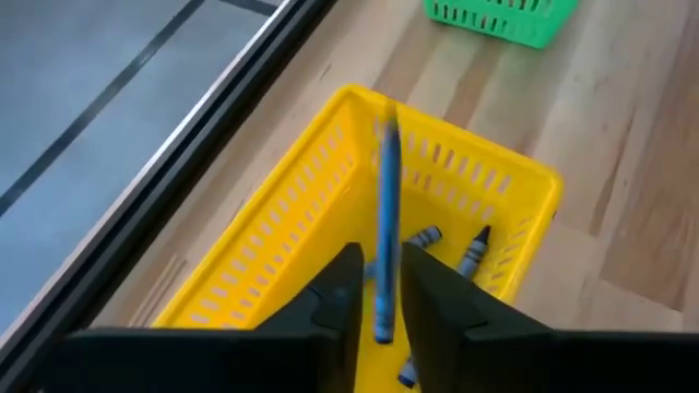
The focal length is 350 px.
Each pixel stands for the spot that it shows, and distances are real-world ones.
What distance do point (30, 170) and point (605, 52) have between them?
73.57 inches

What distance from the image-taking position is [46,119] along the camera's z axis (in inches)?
59.38

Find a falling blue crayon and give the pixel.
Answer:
(384, 219)

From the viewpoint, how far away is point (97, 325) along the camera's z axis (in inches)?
8.02

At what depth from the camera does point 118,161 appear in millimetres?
1374

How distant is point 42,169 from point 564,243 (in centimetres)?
181.9

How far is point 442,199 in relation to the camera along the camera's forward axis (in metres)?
0.200

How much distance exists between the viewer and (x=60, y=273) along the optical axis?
20.8cm

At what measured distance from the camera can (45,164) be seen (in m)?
1.409

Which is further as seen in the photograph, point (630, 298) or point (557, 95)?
point (557, 95)

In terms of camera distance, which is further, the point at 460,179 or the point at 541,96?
the point at 541,96

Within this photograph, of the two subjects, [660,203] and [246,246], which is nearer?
[246,246]

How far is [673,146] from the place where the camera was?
20.9 centimetres

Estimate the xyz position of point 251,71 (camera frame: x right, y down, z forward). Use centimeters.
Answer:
(-7.0, -8.9, 24.6)

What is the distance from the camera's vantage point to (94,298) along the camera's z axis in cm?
20.1

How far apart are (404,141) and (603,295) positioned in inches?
5.09

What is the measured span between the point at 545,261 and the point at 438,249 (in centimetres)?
5.7

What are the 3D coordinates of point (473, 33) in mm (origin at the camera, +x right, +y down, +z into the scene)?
(91, -124, 263)
